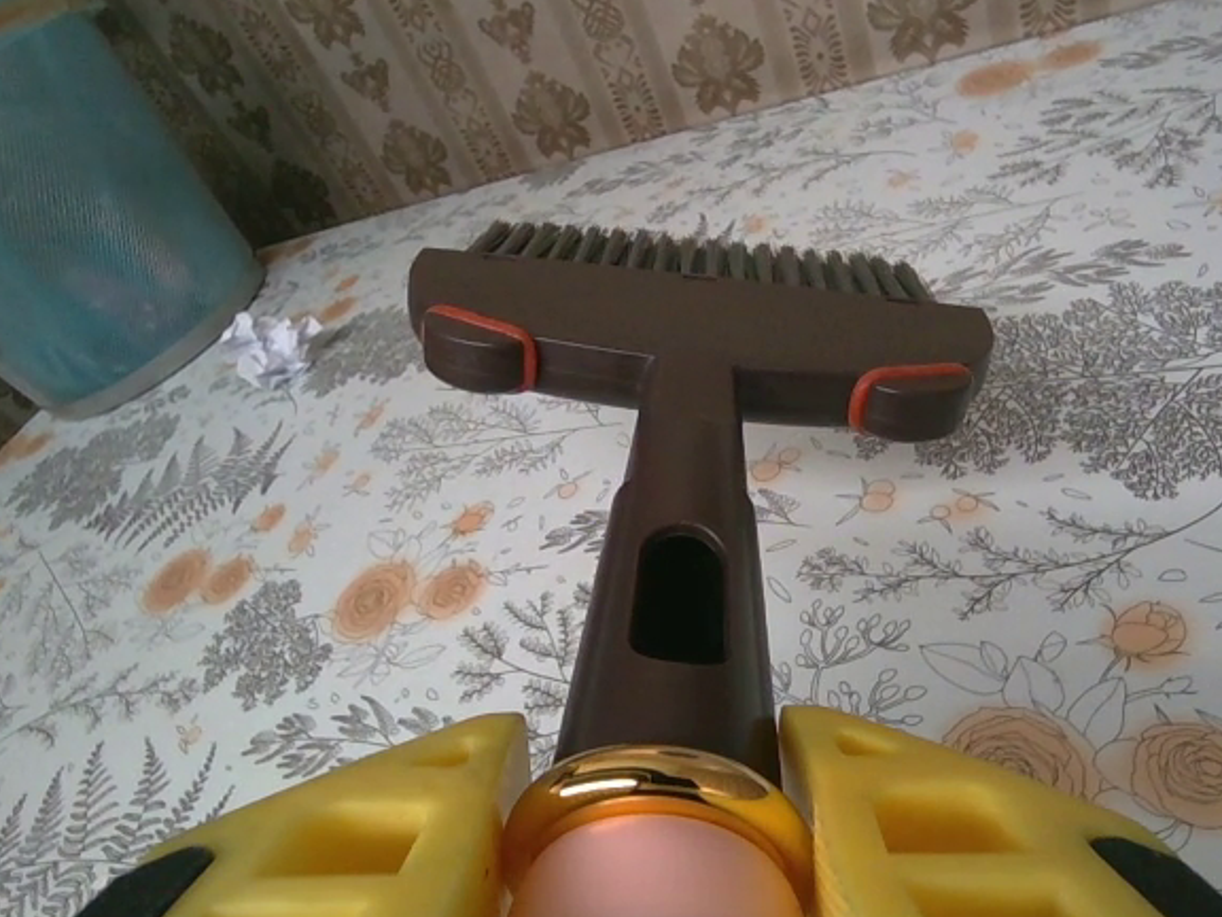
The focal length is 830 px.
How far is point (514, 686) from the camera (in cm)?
29.9
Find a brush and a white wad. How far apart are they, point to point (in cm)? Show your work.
Brush: pixel (696, 332), depth ≈ 18.1 cm
White wad: pixel (268, 347), depth ≈ 53.2 cm
Gap in the image plane ≈ 25.3 cm
Depth gap = 53.2 − 18.1 = 35.1 cm
Distance = √(gap in the image plane² + depth gap²) = √(25.3² + 35.1²) = 43.3 cm
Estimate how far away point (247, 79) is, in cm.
70.6
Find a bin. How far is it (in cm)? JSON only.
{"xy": [79, 202], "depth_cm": 56.4}
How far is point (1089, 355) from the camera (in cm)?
30.3
